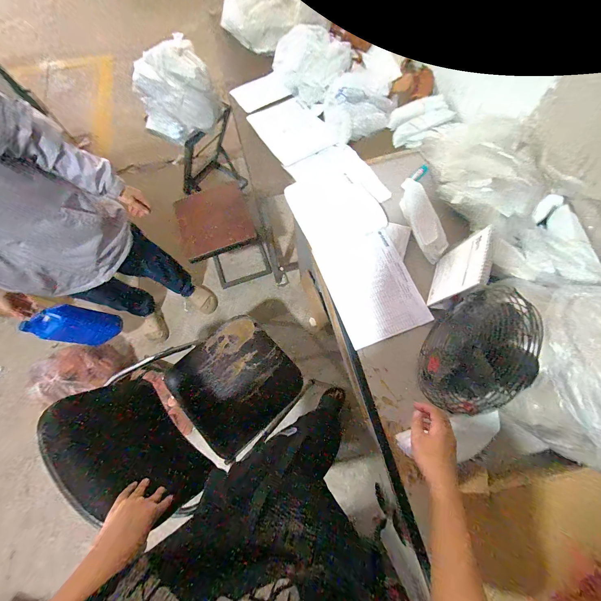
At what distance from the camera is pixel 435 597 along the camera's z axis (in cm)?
34.4

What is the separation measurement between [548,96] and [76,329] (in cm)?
176.2

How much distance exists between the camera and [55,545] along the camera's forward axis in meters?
1.32

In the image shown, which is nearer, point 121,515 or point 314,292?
point 121,515

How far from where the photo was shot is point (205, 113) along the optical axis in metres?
1.22

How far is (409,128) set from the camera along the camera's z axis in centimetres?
89.3

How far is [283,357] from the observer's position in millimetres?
1038

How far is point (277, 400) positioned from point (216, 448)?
0.834 ft

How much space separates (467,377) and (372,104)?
886mm

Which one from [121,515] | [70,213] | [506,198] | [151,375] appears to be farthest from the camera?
[151,375]

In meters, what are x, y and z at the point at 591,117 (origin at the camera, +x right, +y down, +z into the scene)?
(0.627, -0.395, 0.580)

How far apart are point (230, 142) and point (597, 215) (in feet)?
5.90

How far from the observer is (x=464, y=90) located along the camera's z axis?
89.9 centimetres

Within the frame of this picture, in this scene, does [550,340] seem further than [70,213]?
No

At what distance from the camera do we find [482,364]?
0.42 m

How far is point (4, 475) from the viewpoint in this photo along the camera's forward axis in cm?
139.7

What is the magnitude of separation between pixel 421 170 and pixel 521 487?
82.1cm

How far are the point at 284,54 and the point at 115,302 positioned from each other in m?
1.26

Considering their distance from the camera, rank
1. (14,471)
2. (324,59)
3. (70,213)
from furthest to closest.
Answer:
(14,471) → (324,59) → (70,213)

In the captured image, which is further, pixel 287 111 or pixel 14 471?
pixel 14 471

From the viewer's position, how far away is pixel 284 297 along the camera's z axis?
1.55 metres

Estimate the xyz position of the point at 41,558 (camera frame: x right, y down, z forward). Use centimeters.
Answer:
(-123.3, 122.8, 128.0)

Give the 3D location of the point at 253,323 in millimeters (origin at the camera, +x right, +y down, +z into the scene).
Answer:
(-186, 91, 1064)
